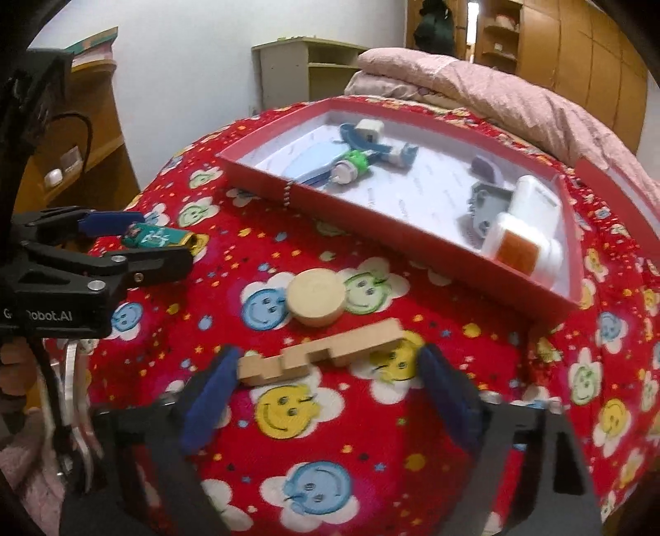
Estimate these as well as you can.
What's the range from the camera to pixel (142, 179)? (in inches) 38 inches
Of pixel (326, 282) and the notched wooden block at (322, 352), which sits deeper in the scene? pixel (326, 282)
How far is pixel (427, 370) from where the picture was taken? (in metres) 0.10 metres
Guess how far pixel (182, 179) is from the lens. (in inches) 9 inches
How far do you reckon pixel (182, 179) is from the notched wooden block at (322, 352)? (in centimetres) 24 centimetres
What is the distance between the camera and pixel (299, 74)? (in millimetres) 1054 millimetres
